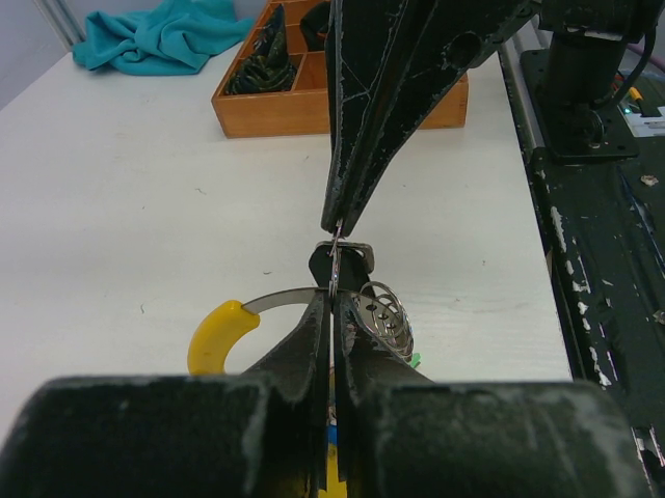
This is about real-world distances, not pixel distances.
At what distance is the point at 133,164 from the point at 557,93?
0.448 meters

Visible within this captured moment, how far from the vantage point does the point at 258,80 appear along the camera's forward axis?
0.415 meters

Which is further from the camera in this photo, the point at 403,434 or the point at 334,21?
the point at 334,21

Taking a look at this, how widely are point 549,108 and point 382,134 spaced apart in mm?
349

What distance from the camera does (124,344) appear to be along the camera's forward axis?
0.300 m

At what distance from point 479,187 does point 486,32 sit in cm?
27.3

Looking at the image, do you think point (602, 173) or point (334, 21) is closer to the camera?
point (334, 21)

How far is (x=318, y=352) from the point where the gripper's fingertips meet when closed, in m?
0.059

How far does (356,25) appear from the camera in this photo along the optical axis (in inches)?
3.98

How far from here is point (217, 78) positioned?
55.5cm

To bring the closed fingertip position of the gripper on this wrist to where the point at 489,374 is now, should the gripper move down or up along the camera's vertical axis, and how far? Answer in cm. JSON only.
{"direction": "down", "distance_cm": 5.9}

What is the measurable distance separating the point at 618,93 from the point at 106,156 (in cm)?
53.2

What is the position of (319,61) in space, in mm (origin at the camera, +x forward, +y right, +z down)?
(461, -22, -213)

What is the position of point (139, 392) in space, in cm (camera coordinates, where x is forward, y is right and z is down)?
(3.3, -1.6, 1.2)

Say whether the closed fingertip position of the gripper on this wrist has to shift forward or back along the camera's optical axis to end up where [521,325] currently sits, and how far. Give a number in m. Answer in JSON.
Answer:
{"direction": "forward", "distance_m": 0.118}

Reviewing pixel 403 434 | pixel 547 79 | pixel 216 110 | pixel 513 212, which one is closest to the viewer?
pixel 403 434

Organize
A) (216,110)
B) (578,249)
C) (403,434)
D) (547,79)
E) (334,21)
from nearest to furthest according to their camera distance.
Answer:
1. (403,434)
2. (334,21)
3. (578,249)
4. (547,79)
5. (216,110)

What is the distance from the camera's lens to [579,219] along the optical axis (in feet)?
1.027

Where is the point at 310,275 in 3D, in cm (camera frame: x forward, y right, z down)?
(31.7, -2.2, 2.1)

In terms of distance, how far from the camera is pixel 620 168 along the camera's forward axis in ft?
1.112

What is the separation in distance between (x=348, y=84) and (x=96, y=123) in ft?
1.743

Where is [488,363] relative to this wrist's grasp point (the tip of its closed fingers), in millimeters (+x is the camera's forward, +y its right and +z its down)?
(105, 97, 54)

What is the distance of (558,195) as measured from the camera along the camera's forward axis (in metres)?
0.332

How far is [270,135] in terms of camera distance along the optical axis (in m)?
0.445

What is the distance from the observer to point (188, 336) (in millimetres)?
297

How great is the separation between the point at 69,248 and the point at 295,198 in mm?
217

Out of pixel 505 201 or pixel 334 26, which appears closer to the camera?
pixel 334 26
